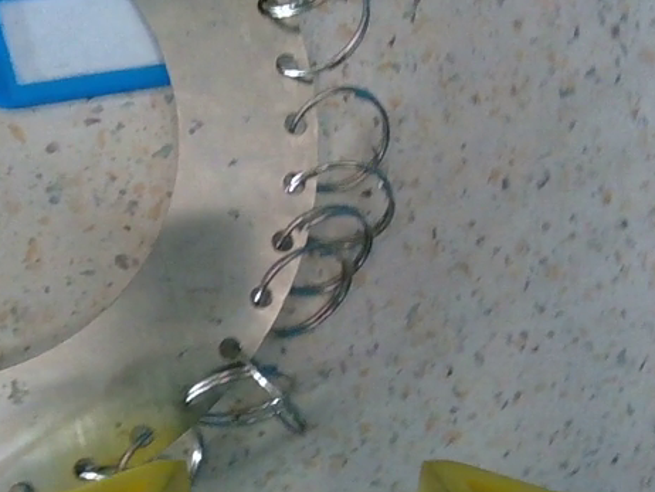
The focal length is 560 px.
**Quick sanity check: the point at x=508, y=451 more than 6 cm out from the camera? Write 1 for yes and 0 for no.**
1

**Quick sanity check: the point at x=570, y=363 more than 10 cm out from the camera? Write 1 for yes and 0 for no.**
1

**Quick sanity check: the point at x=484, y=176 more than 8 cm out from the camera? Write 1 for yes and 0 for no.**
1

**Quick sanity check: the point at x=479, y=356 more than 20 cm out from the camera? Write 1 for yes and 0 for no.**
0

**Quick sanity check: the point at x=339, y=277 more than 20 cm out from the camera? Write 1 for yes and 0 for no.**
0

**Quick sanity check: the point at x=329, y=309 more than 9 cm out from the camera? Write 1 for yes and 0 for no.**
1

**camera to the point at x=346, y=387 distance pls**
12.5 cm

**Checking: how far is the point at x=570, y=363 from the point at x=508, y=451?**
2.8 cm

